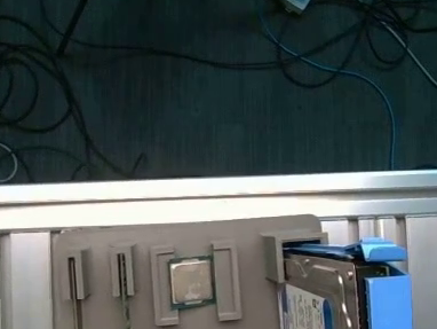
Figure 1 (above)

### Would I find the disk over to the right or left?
right

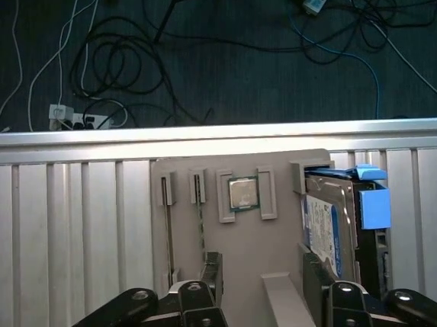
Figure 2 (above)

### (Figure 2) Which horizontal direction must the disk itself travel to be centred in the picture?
left

